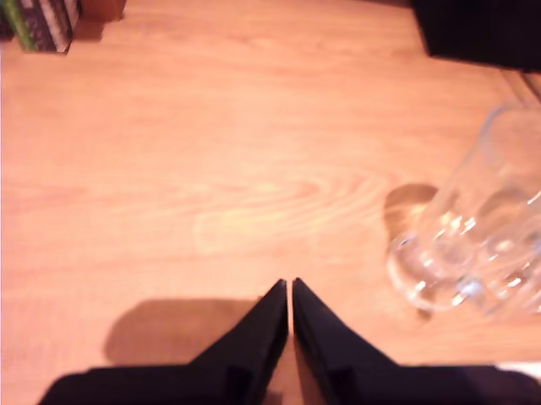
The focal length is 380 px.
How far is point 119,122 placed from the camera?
272 mm

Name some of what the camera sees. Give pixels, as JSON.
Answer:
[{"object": "glass cup", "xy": [478, 229]}]

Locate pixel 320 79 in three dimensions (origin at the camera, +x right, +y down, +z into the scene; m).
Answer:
(0.035, -0.113, 0.331)

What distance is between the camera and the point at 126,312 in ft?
0.659

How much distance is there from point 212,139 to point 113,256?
10.7 cm

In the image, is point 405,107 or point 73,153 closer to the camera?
point 73,153

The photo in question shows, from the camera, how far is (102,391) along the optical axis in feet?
0.179

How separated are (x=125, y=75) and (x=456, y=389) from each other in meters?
0.314

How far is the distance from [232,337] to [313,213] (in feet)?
0.550

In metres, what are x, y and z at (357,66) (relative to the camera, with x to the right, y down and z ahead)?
(0.071, -0.131, 0.349)

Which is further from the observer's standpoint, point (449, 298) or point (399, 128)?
point (399, 128)

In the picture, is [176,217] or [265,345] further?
[176,217]

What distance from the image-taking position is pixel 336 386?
0.067 meters

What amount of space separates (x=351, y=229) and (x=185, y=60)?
0.198 metres

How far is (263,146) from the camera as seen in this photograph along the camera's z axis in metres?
0.279

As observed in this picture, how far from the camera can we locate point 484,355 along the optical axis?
0.714ft

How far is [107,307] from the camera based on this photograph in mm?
201

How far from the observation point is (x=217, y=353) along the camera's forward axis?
0.084 m
